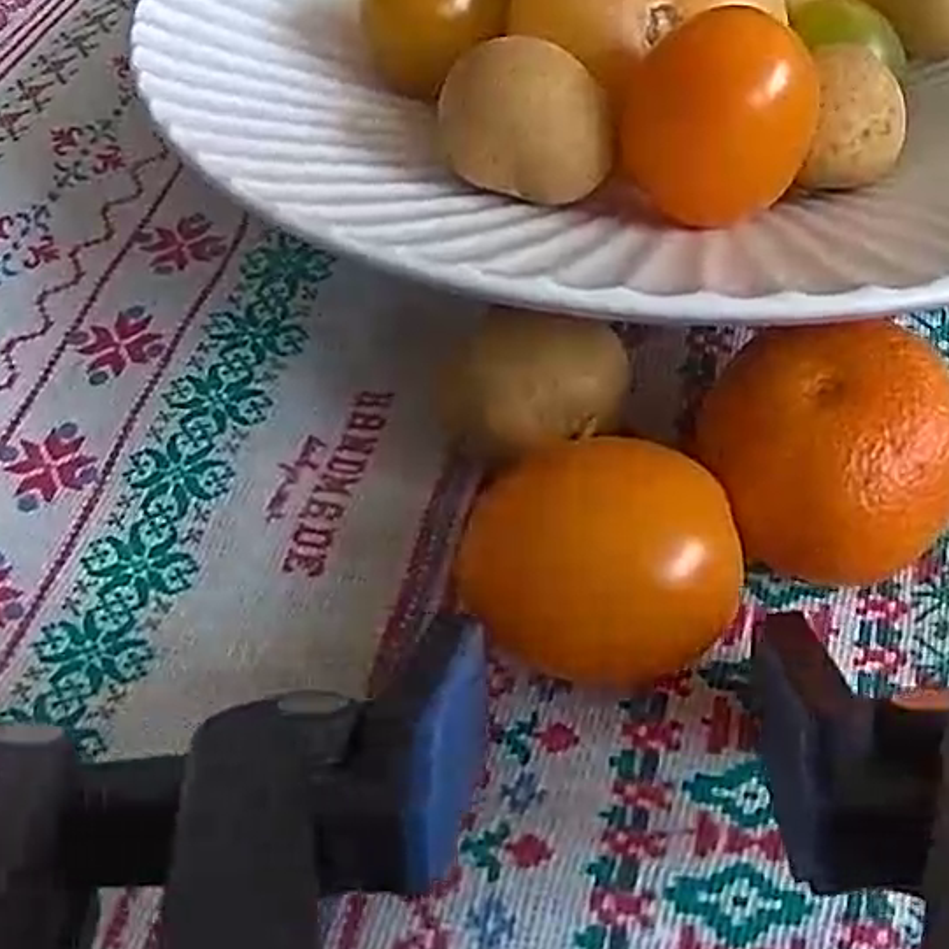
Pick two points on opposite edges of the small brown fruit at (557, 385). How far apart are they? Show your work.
Real size ≈ 2.8 cm
Edges: (441, 385), (630, 385)
Size in the image = 630 − 441 = 189 px
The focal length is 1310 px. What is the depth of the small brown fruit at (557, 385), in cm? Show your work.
Depth = focal length × real size / size in the image = 1310 × 2.8 / 189 = 19.4 cm
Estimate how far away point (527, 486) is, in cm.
16.5
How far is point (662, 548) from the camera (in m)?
0.16
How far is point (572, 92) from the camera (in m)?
0.20
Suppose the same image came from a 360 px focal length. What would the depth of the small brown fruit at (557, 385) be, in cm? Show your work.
Depth = focal length × real size / size in the image = 360 × 2.8 / 189 = 5.3 cm
